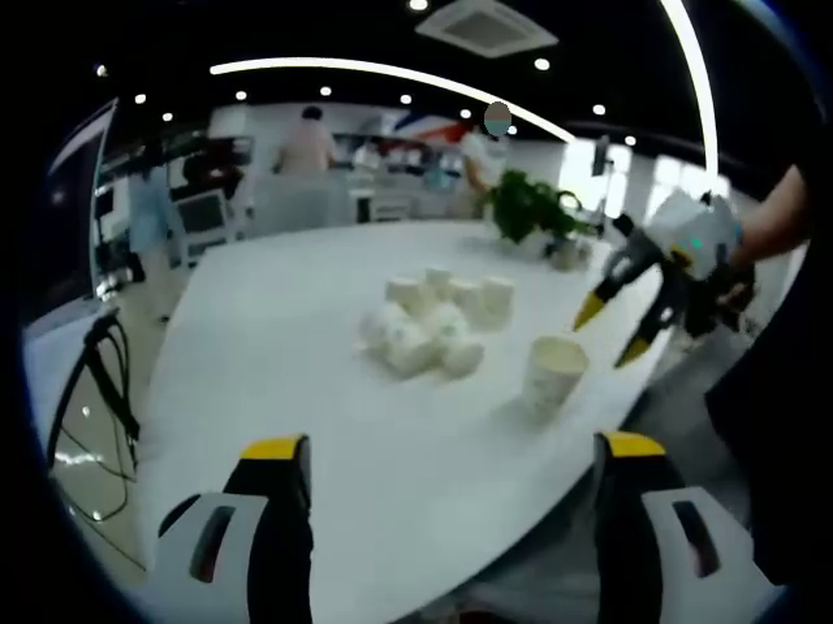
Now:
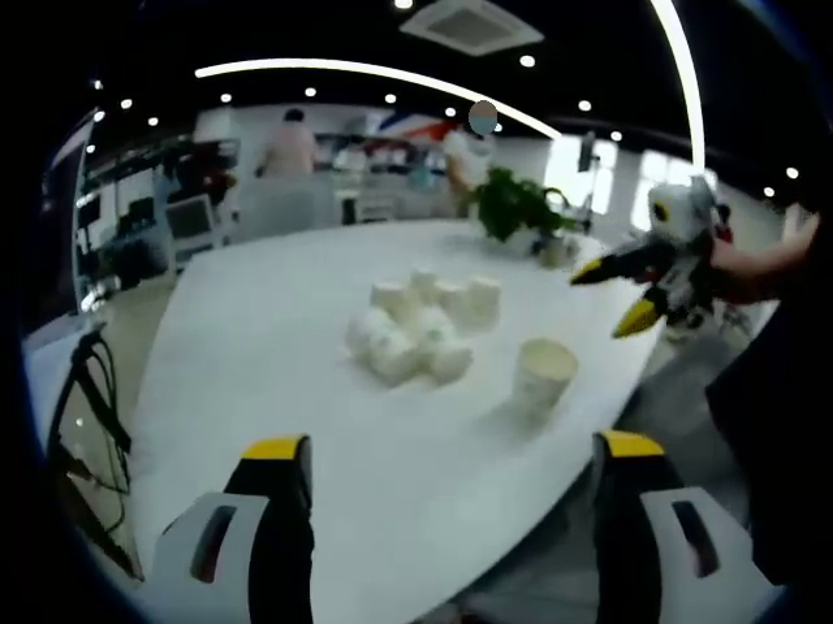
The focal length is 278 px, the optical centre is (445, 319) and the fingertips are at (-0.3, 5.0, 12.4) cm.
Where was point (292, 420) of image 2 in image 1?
[302, 413]
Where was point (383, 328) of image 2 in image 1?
[397, 322]
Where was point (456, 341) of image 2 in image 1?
[468, 337]
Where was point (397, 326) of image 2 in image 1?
[412, 321]
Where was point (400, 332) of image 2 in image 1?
[414, 326]
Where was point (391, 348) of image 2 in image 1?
[405, 342]
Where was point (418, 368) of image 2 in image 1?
[431, 362]
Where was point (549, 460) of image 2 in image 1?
[555, 458]
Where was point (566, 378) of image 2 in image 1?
[577, 375]
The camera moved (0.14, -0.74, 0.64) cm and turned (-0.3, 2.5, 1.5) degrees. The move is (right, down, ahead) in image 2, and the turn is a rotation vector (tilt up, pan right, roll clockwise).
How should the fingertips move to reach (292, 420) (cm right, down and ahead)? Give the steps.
Match in image 1: (302, 413)
Lens distortion: too large to triangulate
Depth by eye ≈ 26.0 cm
Right of the camera ≈ -17.0 cm
Down from the camera ≈ 11.2 cm
Offset = (right, down, depth) - fingertips = (-17.0, 11.2, 26.0) - (-0.3, 5.0, 12.4) = (-16.7, 6.2, 13.6) cm
Between the fingers? no
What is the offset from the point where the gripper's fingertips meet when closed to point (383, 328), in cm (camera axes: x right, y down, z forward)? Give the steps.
Match in image 1: (397, 322)
Lens distortion: small
Corrected for the turn = (397, 322) rotated by (0.3, -2.5, -1.5) degrees = (384, 322)
Disparity in y = 322 - 328 = -6 px, too small to triangulate
Depth by eye ≈ 33.8 cm
Right of the camera ≈ -7.7 cm
Down from the camera ≈ 1.1 cm
Offset = (right, down, depth) - fingertips = (-7.7, 1.1, 33.8) - (-0.3, 5.0, 12.4) = (-7.4, -3.9, 21.4) cm
Between the fingers? no
